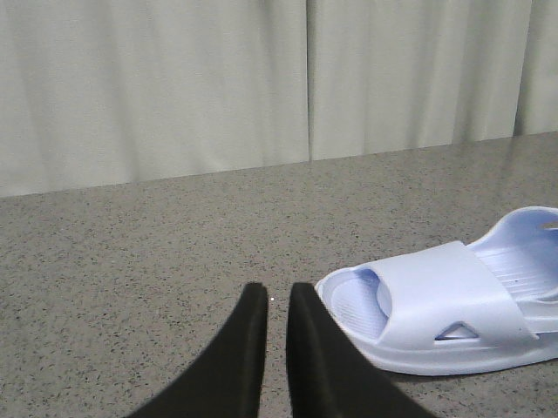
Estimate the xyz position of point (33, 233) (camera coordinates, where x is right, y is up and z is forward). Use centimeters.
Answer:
(-25.8, -4.4, 45.5)

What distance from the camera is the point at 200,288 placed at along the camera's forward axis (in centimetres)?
37.4

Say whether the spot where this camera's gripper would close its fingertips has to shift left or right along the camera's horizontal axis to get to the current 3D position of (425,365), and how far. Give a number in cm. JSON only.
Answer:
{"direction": "right", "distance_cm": 9.4}

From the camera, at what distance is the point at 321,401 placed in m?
0.065

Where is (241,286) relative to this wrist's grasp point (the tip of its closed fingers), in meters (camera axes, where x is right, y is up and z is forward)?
(-0.033, -0.050, 0.262)

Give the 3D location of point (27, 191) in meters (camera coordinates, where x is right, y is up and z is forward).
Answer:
(-0.315, 0.001, 0.542)

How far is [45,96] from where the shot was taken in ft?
1.659

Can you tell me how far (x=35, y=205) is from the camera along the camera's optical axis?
1.688 feet

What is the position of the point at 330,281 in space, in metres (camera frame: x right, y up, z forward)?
(0.037, -0.066, 0.314)

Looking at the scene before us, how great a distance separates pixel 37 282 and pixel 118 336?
112mm

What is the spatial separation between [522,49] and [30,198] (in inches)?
30.02

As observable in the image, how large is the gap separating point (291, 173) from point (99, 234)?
267mm

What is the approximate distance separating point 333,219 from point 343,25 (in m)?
0.278

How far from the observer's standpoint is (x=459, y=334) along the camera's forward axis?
0.279 metres

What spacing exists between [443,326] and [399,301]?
0.030 metres

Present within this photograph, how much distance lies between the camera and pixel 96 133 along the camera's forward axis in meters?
0.544

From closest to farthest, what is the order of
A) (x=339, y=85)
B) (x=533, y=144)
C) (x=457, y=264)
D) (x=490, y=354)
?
1. (x=490, y=354)
2. (x=457, y=264)
3. (x=339, y=85)
4. (x=533, y=144)

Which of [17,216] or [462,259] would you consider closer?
[462,259]

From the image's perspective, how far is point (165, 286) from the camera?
1.234 feet

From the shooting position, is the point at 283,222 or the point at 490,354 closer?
the point at 490,354

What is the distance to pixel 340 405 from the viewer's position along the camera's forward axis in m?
0.064

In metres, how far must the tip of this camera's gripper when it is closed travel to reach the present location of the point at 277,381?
0.195

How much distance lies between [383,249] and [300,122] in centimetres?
26.3

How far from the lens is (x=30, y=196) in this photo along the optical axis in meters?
0.536

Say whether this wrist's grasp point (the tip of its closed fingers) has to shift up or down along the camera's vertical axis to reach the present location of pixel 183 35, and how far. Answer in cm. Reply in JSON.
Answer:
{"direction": "up", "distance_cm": 22.7}

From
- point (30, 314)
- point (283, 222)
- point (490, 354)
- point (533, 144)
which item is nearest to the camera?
point (490, 354)
